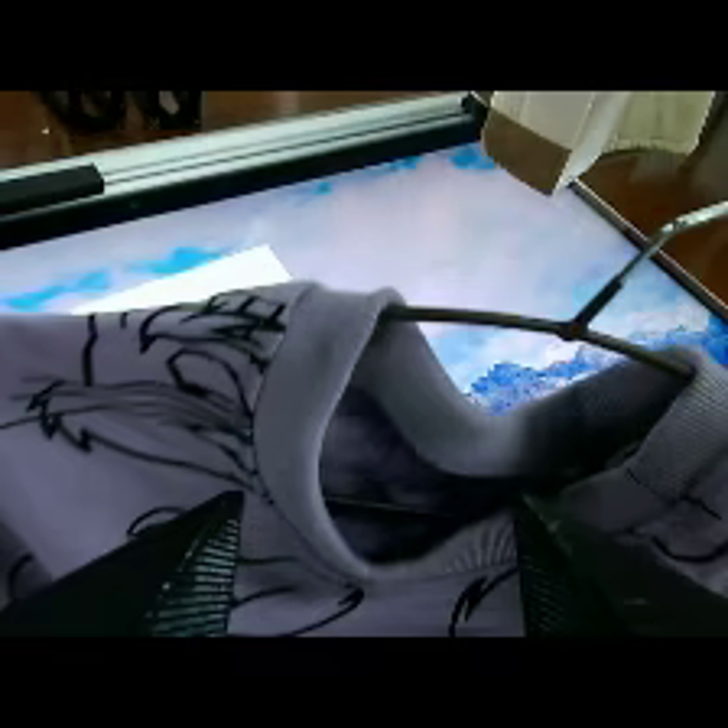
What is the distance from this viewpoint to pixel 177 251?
86.1 cm

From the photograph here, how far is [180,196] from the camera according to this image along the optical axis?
0.94m

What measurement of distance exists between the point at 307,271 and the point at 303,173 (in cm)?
20.9

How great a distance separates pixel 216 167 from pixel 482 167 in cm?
37.5

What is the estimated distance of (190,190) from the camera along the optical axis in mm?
939

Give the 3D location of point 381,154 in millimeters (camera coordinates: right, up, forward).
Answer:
(56, 311, 1082)

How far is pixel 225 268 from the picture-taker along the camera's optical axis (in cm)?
85.5

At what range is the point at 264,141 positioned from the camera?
1.03 m

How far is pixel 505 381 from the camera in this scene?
0.80 m

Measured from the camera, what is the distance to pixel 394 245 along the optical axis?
0.94 m

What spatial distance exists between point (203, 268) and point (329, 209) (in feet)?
0.66

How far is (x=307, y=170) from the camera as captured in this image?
102.7 cm

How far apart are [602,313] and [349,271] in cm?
30.8

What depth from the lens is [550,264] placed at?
968 millimetres

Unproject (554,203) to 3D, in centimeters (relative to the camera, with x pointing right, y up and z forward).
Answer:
(29.0, 23.9, 106.3)

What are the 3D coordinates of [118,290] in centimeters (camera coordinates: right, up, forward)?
(-23.0, 9.0, 80.5)

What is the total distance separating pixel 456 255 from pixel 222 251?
28.2 centimetres

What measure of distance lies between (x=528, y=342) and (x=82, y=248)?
492 millimetres
